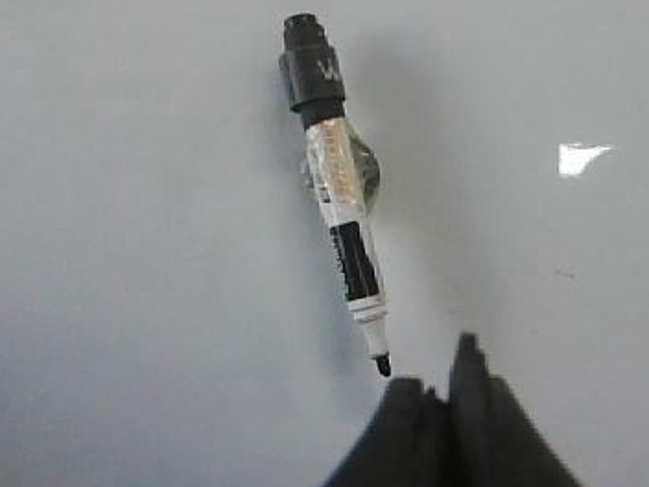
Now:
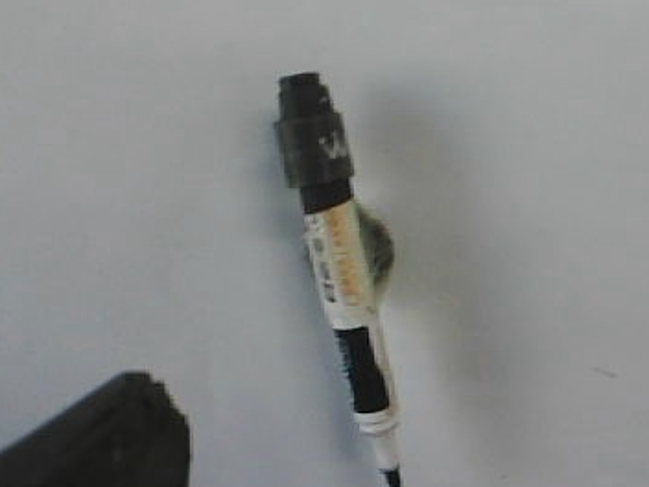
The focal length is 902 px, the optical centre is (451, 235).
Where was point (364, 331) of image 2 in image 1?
[355, 225]
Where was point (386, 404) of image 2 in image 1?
[376, 292]
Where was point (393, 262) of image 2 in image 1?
[379, 181]
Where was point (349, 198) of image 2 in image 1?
[342, 115]
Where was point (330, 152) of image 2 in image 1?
[326, 74]
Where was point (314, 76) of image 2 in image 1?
[312, 17]
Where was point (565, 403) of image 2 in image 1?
[533, 305]
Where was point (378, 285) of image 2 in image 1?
[367, 196]
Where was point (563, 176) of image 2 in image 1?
[518, 105]
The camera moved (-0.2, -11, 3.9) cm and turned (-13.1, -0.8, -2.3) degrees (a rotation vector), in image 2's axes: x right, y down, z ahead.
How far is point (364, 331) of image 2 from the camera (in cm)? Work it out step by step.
Match in image 1: (355, 225)
Lens distortion: small
Without the rotation = (355, 225) rotated by (13.1, 0.8, 2.3) degrees = (370, 11)
Disparity in y = 11 − 331 = -320 px
Pixels from centre = 11 − 235 = -224 px
Depth = (focal length × move down − pixels from centre × move ahead) ÷ disparity = (902 × (-11) − (-224) × 3.9) ÷ (-320) = (-9922 − (-873.6)) ÷ (-320) = -9048.4 ÷ (-320) = 28.3 cm
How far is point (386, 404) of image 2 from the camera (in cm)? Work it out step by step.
Match in image 1: (376, 292)
Lens distortion: small
Without the rotation = (376, 292) rotated by (13.1, 0.8, 2.3) degrees = (390, 82)
Disparity in y = 82 − 404 = -322 px
Pixels from centre = 82 − 235 = -153 px
Depth = (focal length × move down − pixels from centre × move ahead) ÷ disparity = (902 × (-11) − (-153) × 3.9) ÷ (-322) = (-9922 − (-596.7)) ÷ (-322) = -9325.3 ÷ (-322) = 29.0 cm
